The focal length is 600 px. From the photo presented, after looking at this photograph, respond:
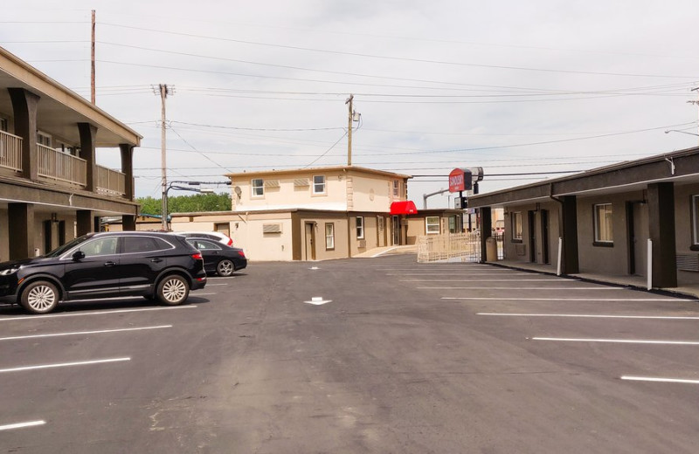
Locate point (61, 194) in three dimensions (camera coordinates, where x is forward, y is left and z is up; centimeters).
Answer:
(1755, 848, 97)

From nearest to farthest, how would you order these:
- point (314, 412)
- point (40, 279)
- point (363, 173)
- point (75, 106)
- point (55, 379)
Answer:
point (314, 412), point (55, 379), point (40, 279), point (75, 106), point (363, 173)

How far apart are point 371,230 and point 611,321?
3659 cm

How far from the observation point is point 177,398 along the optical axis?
623cm

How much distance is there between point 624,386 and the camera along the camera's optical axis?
6.56 m

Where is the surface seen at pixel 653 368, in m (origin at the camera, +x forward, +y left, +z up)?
(7.37, -3.76, -1.76)

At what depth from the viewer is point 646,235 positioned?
18.3 m

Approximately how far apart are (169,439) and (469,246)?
110ft

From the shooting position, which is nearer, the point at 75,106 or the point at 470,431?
the point at 470,431

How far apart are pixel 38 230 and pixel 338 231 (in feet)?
74.8

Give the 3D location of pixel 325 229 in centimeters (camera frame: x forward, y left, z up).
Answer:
(4072, 164, -15)

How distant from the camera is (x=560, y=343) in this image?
9.03m

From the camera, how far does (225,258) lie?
23828mm

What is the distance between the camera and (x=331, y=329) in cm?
1042

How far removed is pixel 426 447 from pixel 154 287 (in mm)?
10459

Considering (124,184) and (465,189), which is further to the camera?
(465,189)

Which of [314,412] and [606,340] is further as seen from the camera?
[606,340]

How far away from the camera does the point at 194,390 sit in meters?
6.54

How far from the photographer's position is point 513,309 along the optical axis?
1293 cm

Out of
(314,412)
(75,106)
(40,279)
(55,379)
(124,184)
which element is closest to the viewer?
(314,412)

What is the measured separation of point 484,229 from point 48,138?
2033 centimetres

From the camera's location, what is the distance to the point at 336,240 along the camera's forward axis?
4194cm

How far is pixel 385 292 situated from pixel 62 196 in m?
9.91
